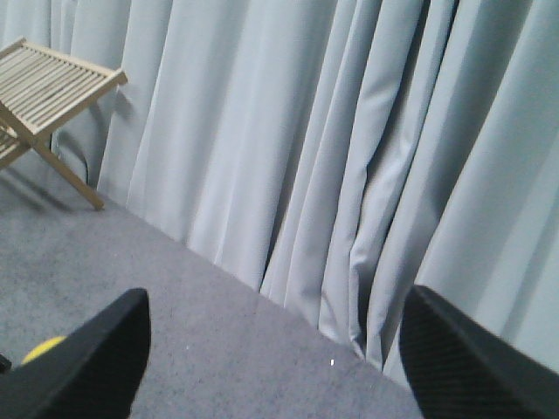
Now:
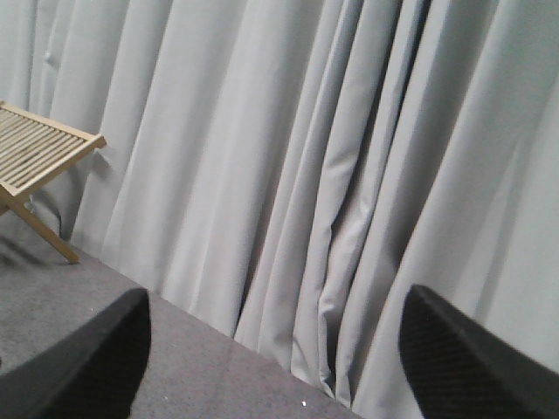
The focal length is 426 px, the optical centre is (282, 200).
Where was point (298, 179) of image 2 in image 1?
[329, 114]
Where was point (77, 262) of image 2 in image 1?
[102, 208]
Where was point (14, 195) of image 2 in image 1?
[34, 133]
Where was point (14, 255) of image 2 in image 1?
[40, 199]
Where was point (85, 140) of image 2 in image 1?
[105, 76]
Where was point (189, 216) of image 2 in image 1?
[213, 160]
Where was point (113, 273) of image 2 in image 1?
[139, 220]
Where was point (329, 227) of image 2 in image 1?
[364, 168]
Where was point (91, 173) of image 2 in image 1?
[114, 113]
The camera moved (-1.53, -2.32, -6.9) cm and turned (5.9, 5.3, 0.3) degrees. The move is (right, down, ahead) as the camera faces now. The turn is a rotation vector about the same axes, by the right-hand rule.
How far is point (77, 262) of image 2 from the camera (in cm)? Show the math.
Same point in image 1: (102, 208)
Lens distortion: small
With the camera's turn undone = (102, 208) rotated by (-5.9, -5.3, -0.3) degrees = (52, 255)
Disparity in x = 52 - 77 = -25 px
Pixels from centre = 52 - 282 = -230 px
Depth = (focal length · move right - pixels from centre · move ahead) / disparity = (426 · (-1.53) - (-230) · (-6.9)) / (-25) = (-651.78 - 1587) / (-25) = -2238.78 / (-25) = 89.6 cm
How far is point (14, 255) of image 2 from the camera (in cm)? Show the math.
Same point in image 1: (40, 199)
Lens distortion: small
With the camera's turn undone = (40, 199) rotated by (-5.9, -5.3, -0.3) degrees = (-17, 246)
Disparity in x = -17 - 14 = -31 px
Pixels from centre = -17 - 282 = -299 px
Depth = (focal length · move right - pixels from centre · move ahead) / disparity = (426 · (-1.53) - (-299) · (-6.9)) / (-31) = (-651.78 - 2063.1) / (-31) = -2714.88 / (-31) = 87.6 cm
